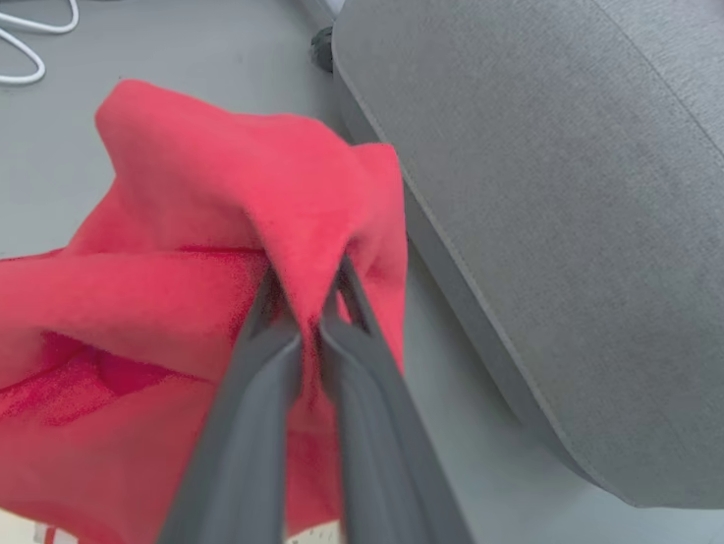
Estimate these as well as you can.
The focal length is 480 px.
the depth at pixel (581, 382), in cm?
Approximately 38.5 cm.
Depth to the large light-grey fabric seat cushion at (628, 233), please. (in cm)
Depth: 32.3 cm.
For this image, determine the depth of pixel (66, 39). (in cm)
The depth is 52.5 cm.
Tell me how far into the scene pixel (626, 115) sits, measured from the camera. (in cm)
About 31.1 cm.
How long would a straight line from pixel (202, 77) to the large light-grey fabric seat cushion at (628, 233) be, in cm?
I'd say 51.1 cm.
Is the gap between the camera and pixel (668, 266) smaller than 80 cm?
yes
